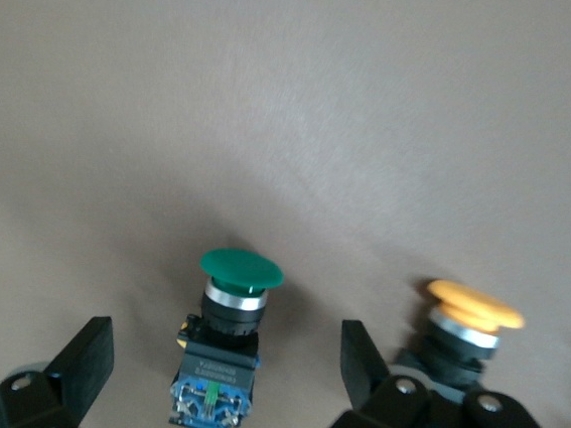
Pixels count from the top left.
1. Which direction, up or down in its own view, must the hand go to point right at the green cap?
up
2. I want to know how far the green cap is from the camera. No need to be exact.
about 17 centimetres
